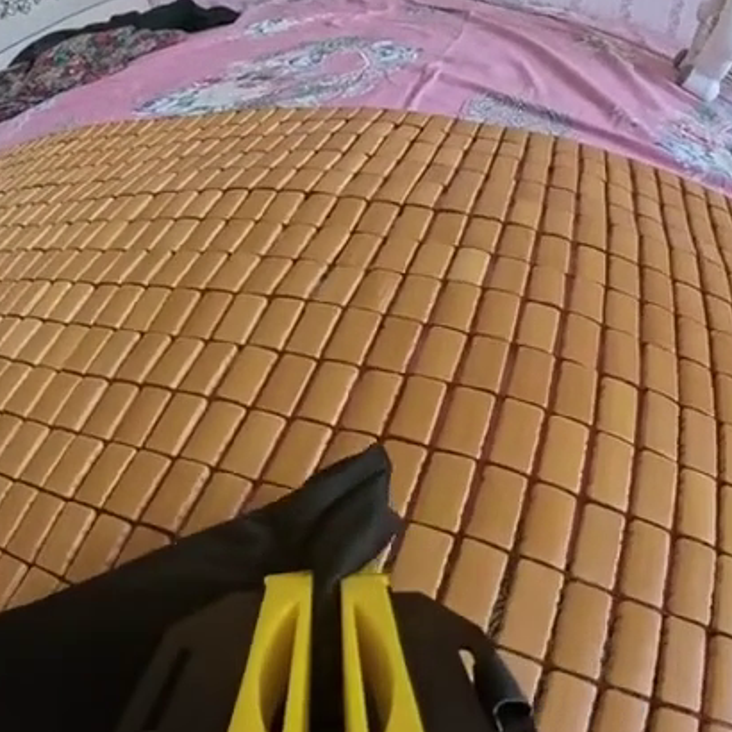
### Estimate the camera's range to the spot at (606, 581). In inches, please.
About 8.0 in.

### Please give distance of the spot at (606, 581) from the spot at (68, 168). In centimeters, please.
About 72.5 cm.

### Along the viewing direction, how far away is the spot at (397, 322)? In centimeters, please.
About 32.2 cm.

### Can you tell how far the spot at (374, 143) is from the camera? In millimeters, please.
About 509 mm.

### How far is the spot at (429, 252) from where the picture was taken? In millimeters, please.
About 372 mm.

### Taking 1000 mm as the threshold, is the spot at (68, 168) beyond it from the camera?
No.

